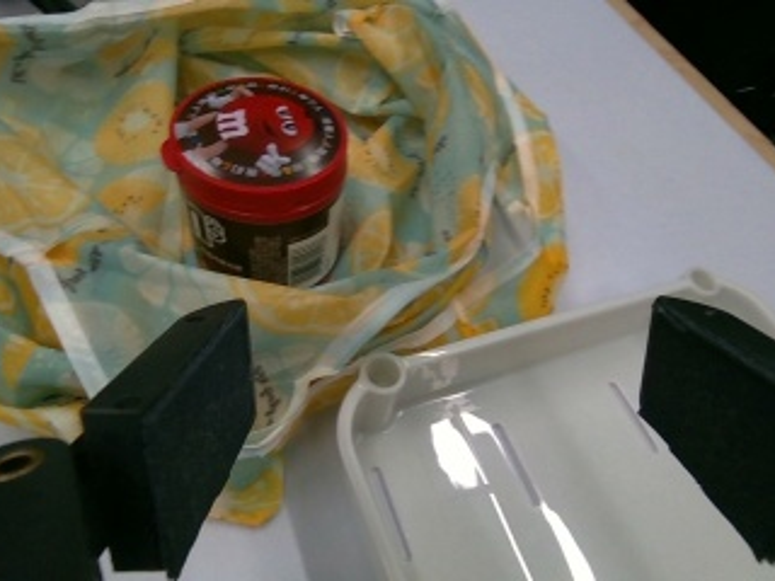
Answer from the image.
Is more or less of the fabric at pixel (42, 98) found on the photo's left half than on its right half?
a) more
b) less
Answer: a
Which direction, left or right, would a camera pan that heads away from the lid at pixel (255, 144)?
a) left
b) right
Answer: b
